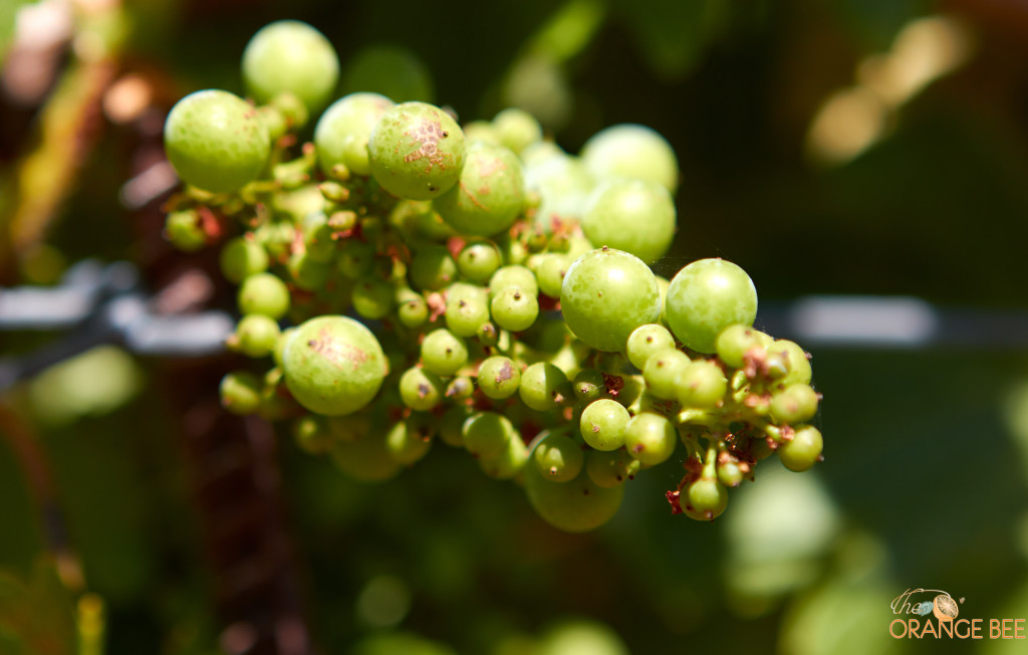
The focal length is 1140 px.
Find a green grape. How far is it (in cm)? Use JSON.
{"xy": [216, 141], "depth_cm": 13.1}
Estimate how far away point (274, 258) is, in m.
0.142
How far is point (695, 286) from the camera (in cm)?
11.6
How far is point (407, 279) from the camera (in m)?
0.136
